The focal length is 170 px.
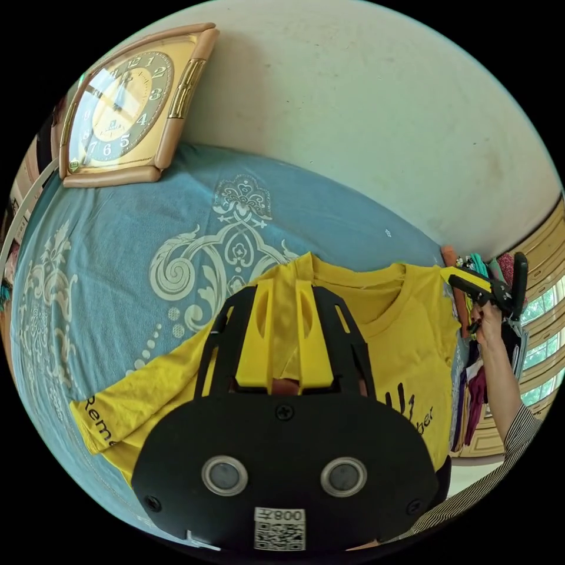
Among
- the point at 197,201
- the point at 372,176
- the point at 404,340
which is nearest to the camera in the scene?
the point at 197,201

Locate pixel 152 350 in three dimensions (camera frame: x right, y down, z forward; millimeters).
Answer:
(-206, 98, 195)

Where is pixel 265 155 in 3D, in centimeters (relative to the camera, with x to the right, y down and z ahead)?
(-6.8, -43.3, 44.3)

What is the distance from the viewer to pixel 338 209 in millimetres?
453

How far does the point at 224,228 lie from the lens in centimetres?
30.8

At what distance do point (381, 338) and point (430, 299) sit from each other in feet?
1.21

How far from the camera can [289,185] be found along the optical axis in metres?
0.42

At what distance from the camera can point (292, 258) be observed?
33.8cm

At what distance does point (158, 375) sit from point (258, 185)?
453 millimetres

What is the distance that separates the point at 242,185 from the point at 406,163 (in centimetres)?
61.1

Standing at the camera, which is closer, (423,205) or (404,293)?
(404,293)

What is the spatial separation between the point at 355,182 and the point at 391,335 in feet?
1.84

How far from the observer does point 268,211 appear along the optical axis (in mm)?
358

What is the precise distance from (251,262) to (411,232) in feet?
2.58

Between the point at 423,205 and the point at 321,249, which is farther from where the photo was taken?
the point at 423,205

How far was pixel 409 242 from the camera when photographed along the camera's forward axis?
57.8 centimetres

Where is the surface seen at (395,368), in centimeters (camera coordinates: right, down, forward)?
(27.9, 20.6, 33.5)

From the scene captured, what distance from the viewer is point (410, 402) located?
1.044 feet

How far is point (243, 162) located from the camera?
0.39 meters

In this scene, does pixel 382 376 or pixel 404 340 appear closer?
pixel 382 376

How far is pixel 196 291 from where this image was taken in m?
0.25

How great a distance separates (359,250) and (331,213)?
0.13 metres

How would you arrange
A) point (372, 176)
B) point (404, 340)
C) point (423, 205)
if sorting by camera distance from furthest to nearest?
1. point (423, 205)
2. point (372, 176)
3. point (404, 340)
